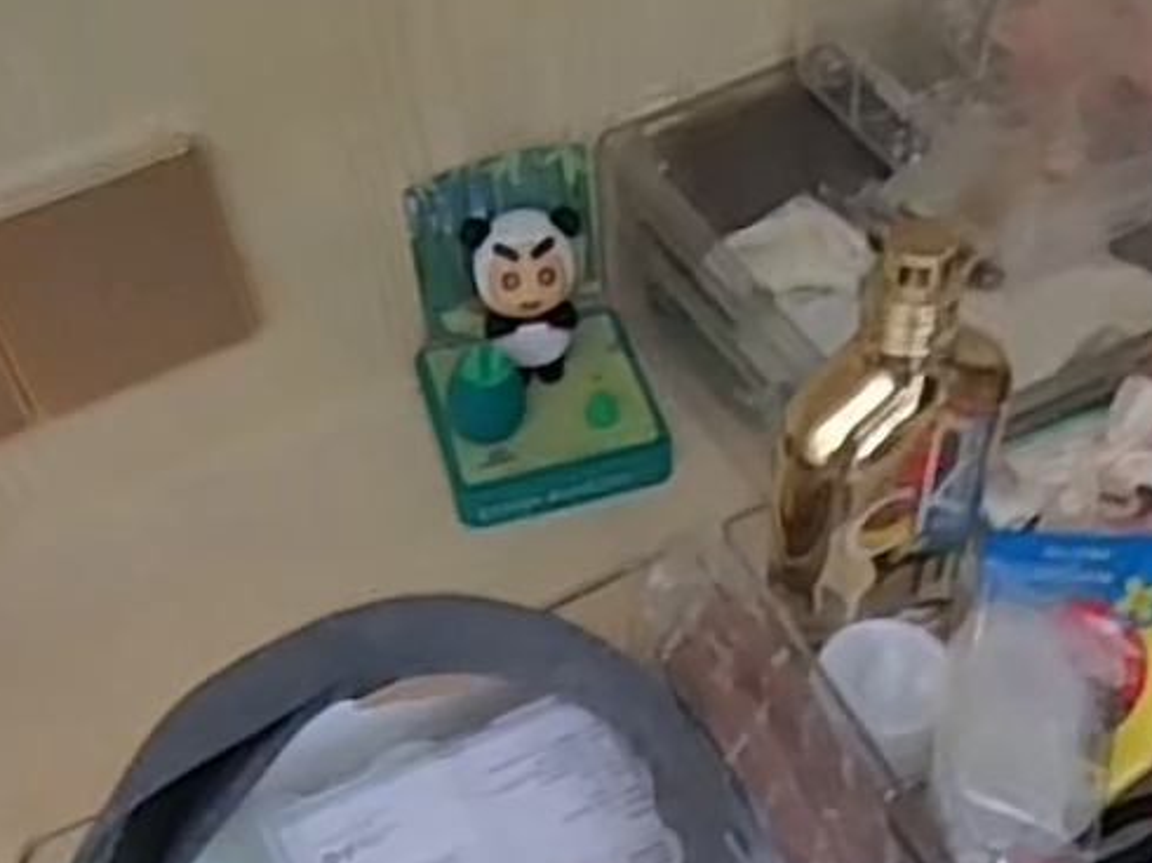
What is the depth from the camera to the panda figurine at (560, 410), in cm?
60.6
